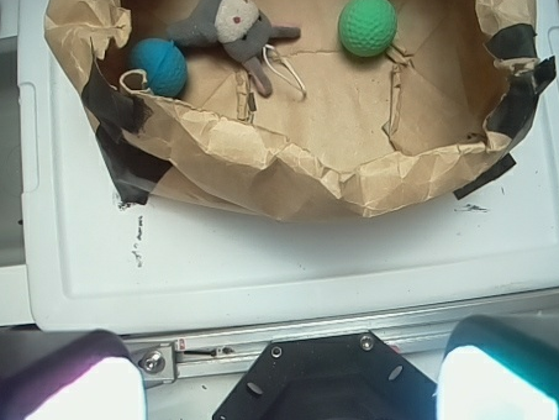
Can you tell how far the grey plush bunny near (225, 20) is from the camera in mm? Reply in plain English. 261 millimetres or so.
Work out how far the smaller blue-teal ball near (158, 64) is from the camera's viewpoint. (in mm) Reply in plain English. I'd estimate 264 millimetres.
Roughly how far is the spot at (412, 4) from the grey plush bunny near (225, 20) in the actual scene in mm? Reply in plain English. ~139 millimetres
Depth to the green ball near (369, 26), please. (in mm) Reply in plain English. That's 270 millimetres.
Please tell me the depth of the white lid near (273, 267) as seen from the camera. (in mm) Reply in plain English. Maybe 277 millimetres.
